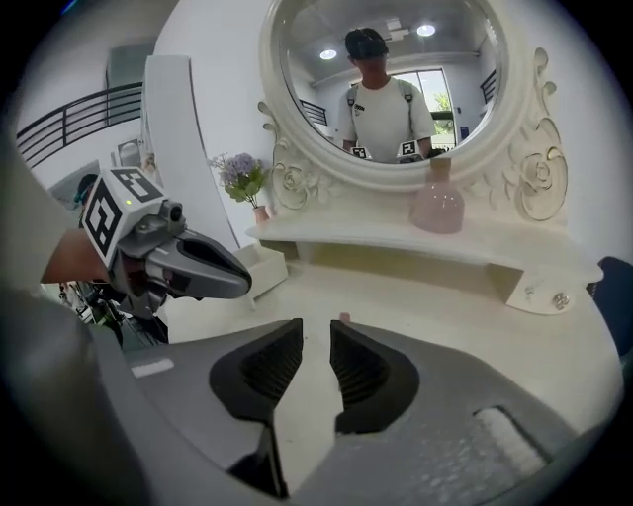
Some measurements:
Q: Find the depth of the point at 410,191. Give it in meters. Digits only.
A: 0.229
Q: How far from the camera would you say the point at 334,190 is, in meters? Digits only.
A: 0.319
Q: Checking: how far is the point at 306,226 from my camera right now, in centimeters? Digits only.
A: 31.1
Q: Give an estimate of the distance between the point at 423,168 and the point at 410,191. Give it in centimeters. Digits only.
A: 4.5
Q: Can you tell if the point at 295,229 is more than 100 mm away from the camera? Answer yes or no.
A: yes
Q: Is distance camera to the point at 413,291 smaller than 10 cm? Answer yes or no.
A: no
